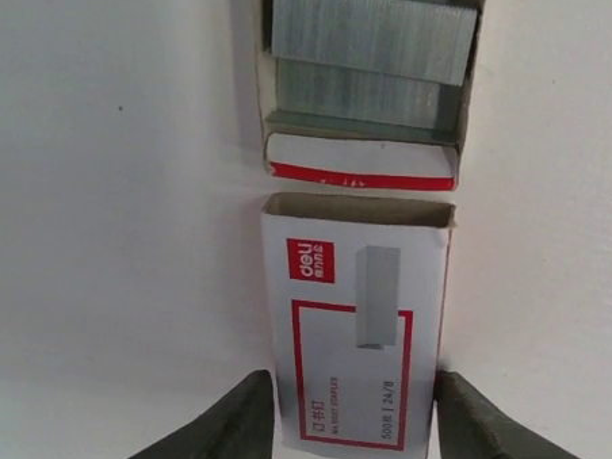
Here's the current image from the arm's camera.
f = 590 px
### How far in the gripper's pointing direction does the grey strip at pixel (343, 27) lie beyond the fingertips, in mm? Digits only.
20

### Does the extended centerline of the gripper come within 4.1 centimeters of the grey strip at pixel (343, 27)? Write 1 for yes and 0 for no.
0

